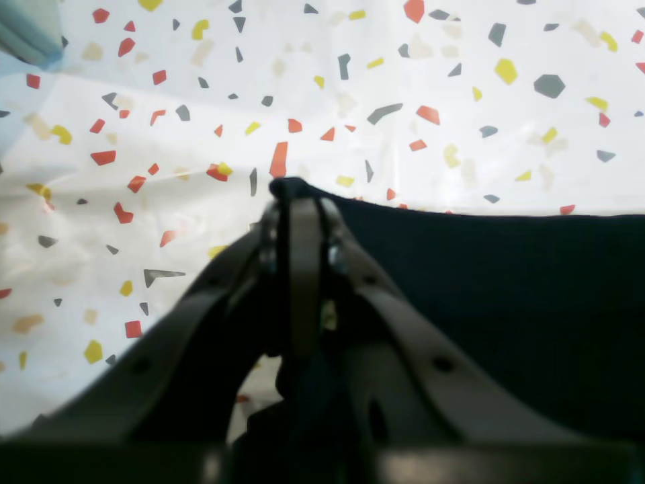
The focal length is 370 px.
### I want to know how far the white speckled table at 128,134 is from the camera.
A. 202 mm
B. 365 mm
A.

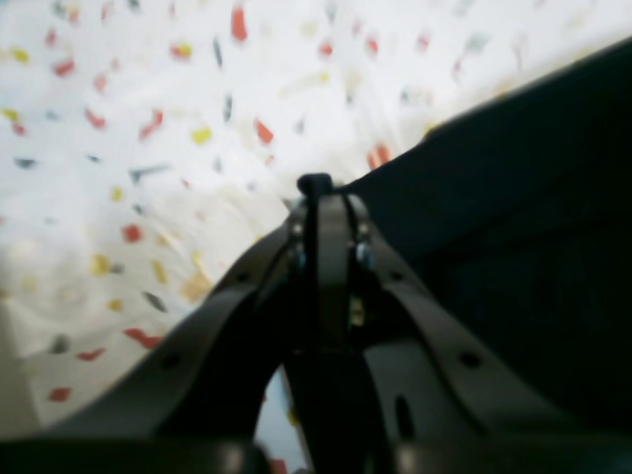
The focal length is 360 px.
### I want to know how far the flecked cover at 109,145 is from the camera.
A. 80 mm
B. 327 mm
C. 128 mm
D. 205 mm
D.

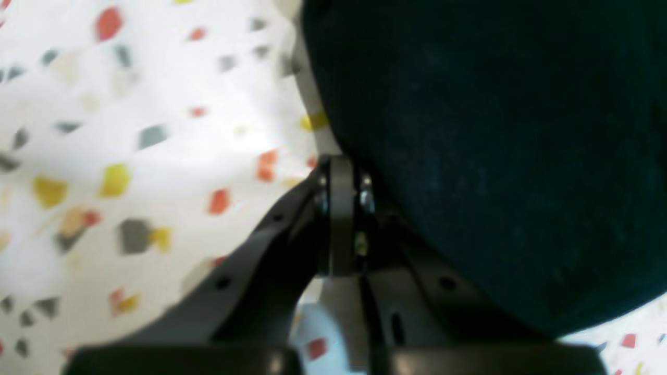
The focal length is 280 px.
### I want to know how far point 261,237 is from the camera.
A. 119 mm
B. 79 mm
B.

